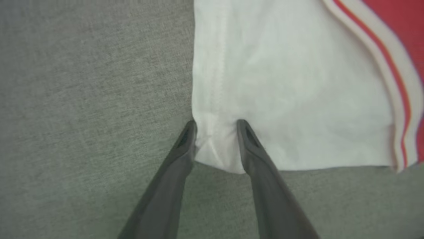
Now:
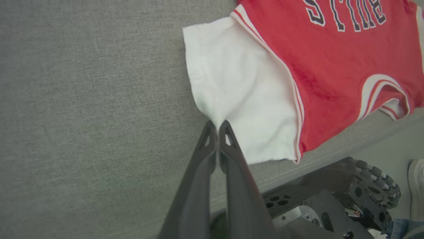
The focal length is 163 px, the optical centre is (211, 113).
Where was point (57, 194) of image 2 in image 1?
out of view
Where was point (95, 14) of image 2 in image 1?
[74, 93]
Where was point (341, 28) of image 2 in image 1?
out of view
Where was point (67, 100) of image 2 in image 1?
[67, 212]
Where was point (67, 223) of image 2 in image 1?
out of view
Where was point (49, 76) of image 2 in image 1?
[42, 186]
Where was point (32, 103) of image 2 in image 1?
[35, 215]
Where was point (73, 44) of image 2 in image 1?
[57, 142]
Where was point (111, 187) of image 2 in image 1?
out of view
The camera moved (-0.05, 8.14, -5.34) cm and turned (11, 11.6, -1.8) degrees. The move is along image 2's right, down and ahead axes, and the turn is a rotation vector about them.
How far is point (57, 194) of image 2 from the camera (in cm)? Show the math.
Match in image 1: out of view, so can't triangulate
Estimated depth: about 11.0 cm
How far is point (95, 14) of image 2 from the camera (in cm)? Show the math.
Match in image 1: (74, 93)
Lens distortion: small
Corrected for the turn = (74, 93) rotated by (-11, -11.6, 1.8) degrees = (7, 118)
Disparity in y = 118 - 14 = 104 px
Pixels from centre = 118 - 113 = 5 px
Depth = (focal length * move down - pixels from centre * move ahead) / disparity = (163 * 8.14 - 5 * (-5.34)) / 104 = (1326.82 - (-26.7)) / 104 = 1353.52 / 104 = 13.0 cm
